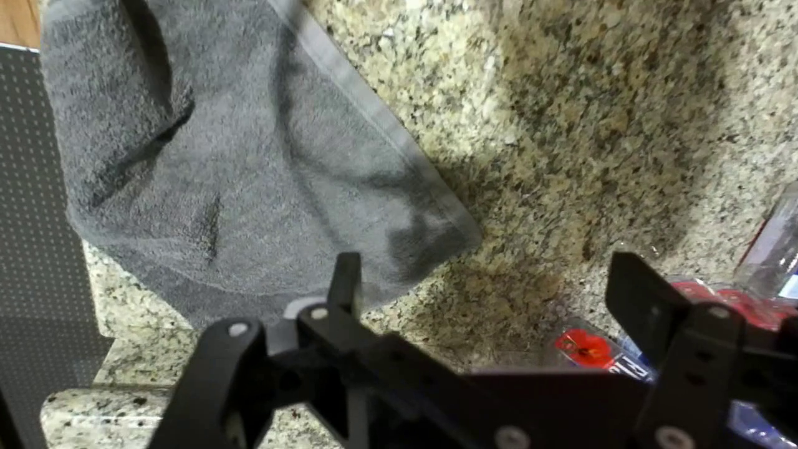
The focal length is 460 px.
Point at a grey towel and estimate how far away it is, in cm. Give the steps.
Location: (237, 156)
Edges: (62, 168), (411, 137)
Size in pixels = √((411 − 62)² + (168 − 137)²) = 350 px
True size ≈ 25.9 cm
Depth = focal length × true size / size in pixels = 460 × 25.9 / 350 = 34.0 cm
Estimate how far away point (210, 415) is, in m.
0.08
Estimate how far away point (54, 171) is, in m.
1.30
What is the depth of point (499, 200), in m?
0.46
